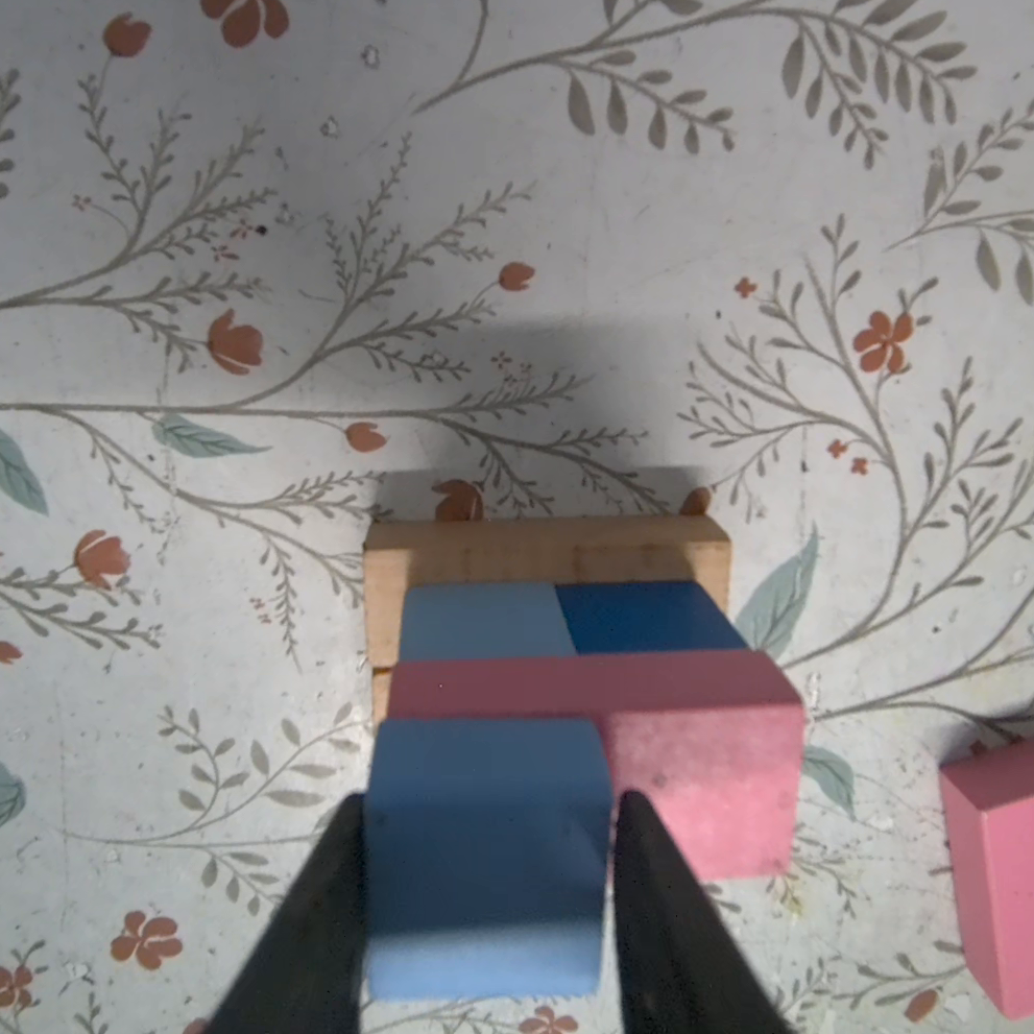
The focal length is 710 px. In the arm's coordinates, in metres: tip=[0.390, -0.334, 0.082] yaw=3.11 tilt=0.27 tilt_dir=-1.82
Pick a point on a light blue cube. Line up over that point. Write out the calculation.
Light blue cube: at (481, 626)
Where the gripper would land: (485, 840)
Error right in the image ≈ 0.002 m
Error up in the image ≈ 0.013 m
Image right, in the arm's axes = (cos(yaw), sin(yaw)) = (cos(3.11), sin(3.11)) = (-1.000, 0.032)
Image up, in the arm's axes = (-sin(yaw), cos(yaw)) = (-0.032, -1.000)
Move = error right · image right + error up · image up = 0.002 · (-1.000, 0.032) + 0.013 · (-0.032, -1.000) = (-0.002, -0.013) m
Target = tip + move = (0.390, -0.334) + (-0.002, -0.013) = (0.388, -0.347) m
Length of the move = √((-0.002)² + (-0.013)²) = 0.013 m
Lined up before moving (within 0.02 m)? 0.013 < 0.02, so yes
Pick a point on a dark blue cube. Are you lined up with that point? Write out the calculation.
Dark blue cube: at (649, 620)
Where the gripper would land: (485, 840)
Error right in the image ≈ 0.032 m
Error up in the image ≈ 0.012 m
Image right, in the arm's axes = (cos(yaw), sin(yaw)) = (cos(3.11), sin(3.11)) = (-1.000, 0.032)
Image up, in the arm's axes = (-sin(yaw), cos(yaw)) = (-0.032, -1.000)
Move = error right · image right + error up · image up = 0.032 · (-1.000, 0.032) + 0.012 · (-0.032, -1.000) = (-0.032, -0.011) m
Target = tip + move = (0.390, -0.334) + (-0.032, -0.011) = (0.358, -0.345) m
Length of the move = √((-0.032)² + (-0.011)²) = 0.034 m
Lined up (within 0.02 m)? 0.034 ≥ 0.02, so no
